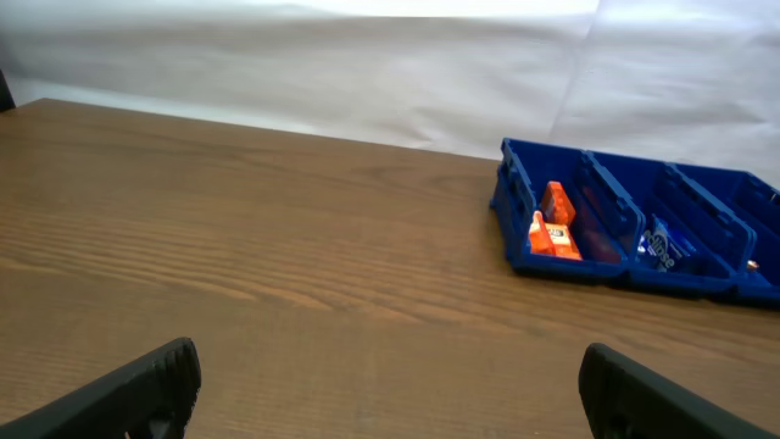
Distance between end-effector fingertips and the blue tray at 716,203? Report lengths in m.
Answer: 0.441 m from the fingertips.
